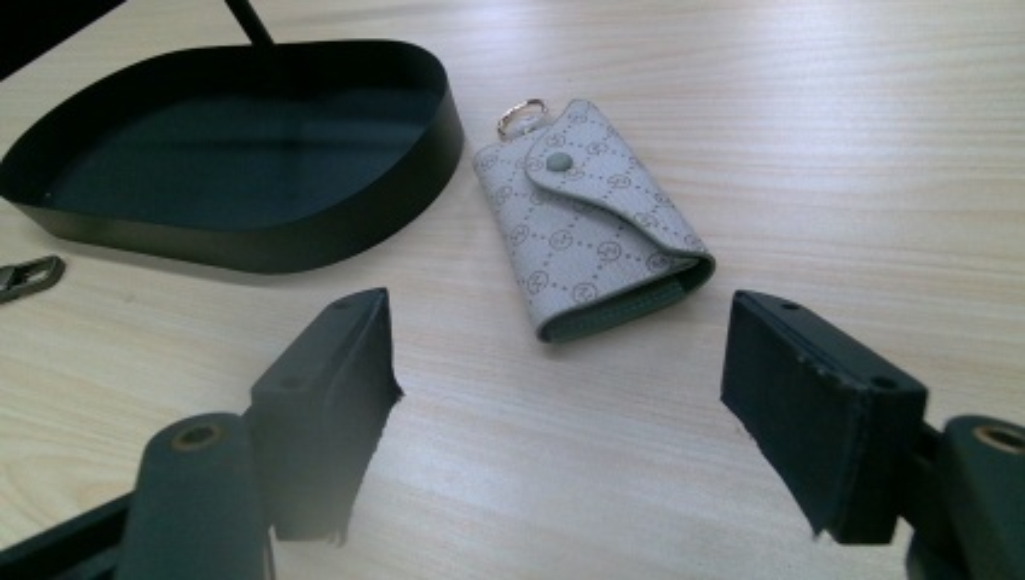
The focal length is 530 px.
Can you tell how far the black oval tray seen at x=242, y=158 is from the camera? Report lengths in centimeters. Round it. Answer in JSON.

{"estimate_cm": 31}

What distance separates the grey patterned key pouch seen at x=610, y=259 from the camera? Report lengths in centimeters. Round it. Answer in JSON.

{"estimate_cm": 18}

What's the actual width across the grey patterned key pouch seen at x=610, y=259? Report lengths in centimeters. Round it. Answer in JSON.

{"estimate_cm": 6}

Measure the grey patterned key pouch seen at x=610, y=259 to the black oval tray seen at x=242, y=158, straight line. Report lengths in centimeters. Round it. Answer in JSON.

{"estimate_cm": 24}

